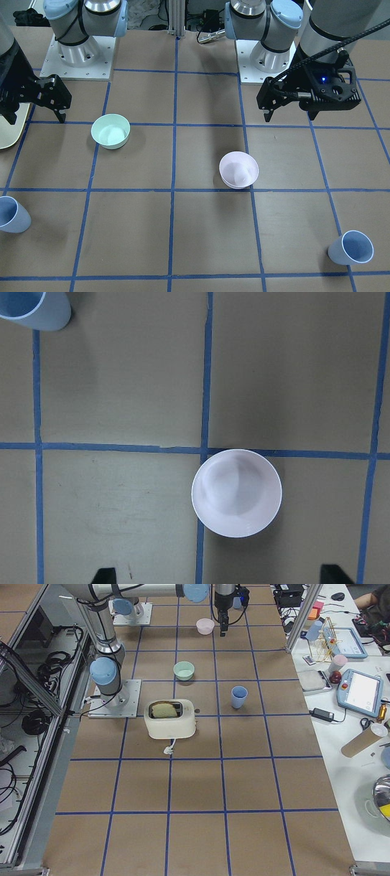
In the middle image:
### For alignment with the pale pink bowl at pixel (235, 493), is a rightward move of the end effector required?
yes

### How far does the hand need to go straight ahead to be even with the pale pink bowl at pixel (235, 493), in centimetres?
about 31.8cm

